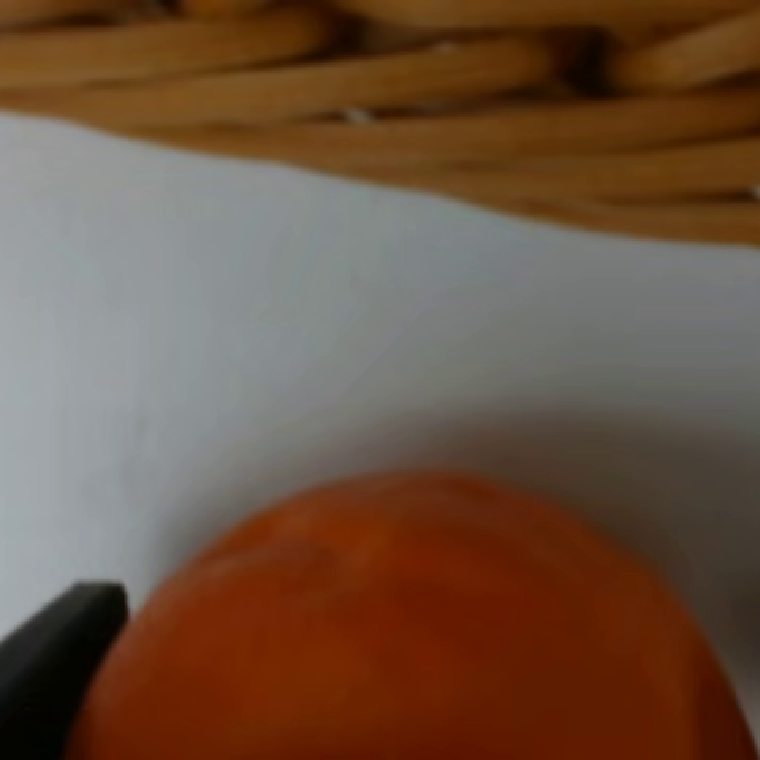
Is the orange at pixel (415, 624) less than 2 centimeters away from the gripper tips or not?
No.
